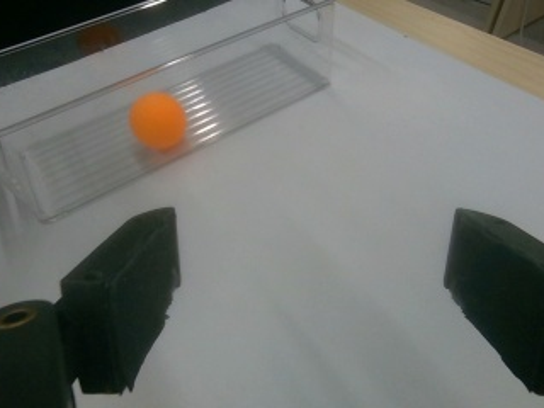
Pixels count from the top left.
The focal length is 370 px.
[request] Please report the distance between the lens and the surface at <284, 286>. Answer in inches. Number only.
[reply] 8.3
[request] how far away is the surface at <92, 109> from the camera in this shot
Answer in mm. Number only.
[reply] 220
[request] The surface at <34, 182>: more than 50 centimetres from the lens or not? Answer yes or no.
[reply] No.
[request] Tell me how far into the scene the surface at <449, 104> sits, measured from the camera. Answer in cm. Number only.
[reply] 29.4
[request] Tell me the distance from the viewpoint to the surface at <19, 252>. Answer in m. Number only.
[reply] 0.241
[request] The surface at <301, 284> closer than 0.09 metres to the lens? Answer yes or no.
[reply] No.
